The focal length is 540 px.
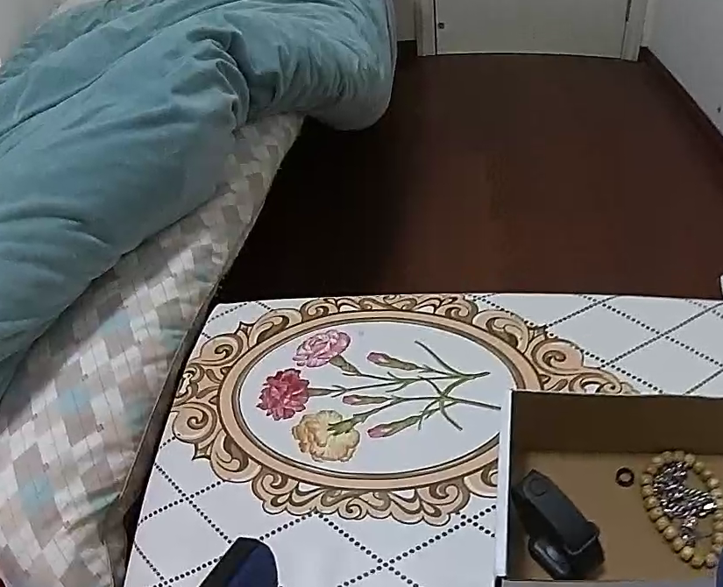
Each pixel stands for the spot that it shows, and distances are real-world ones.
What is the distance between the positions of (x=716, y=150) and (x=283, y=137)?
1.302m

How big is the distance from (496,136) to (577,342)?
126.2 centimetres

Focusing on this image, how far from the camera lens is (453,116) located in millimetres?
1671

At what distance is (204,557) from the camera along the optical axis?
341mm

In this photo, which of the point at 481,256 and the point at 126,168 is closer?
the point at 126,168

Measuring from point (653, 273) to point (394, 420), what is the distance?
91.5cm

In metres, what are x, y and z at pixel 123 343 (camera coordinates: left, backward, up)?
(0.231, -0.482, -0.037)

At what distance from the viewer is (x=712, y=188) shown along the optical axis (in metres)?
1.261

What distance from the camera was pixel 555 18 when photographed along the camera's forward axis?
191.2cm

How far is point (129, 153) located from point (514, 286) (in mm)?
818

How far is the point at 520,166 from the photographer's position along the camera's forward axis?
4.631 feet

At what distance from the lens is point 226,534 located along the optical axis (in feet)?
1.152

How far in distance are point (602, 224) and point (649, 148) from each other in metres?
0.469

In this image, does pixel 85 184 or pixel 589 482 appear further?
pixel 85 184

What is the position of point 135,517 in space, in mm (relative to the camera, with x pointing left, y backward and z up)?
(214, -426, -185)

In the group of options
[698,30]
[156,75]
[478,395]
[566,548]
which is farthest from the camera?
[698,30]

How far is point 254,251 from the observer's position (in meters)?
1.310

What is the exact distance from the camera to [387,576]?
310 mm

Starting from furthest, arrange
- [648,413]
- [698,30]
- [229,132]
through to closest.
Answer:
[698,30]
[229,132]
[648,413]

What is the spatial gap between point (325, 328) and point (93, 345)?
230 millimetres

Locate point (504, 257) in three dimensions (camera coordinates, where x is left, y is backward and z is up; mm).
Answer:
(-310, -1158, 83)

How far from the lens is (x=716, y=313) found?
16.24 inches
